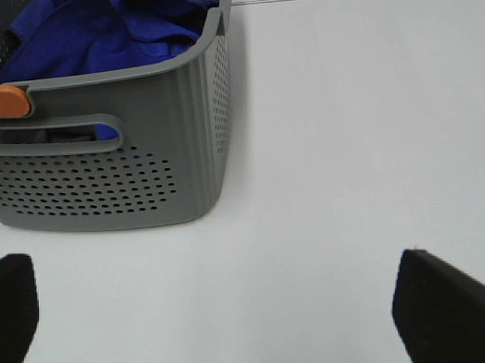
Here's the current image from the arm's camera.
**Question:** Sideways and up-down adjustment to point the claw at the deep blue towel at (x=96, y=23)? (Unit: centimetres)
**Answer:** left 12.3cm, up 3.9cm

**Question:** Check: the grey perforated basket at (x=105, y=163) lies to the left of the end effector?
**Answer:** yes

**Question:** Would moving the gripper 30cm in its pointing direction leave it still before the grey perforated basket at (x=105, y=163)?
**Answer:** no

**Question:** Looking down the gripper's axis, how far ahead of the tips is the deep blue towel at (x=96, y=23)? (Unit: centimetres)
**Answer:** 42.2cm

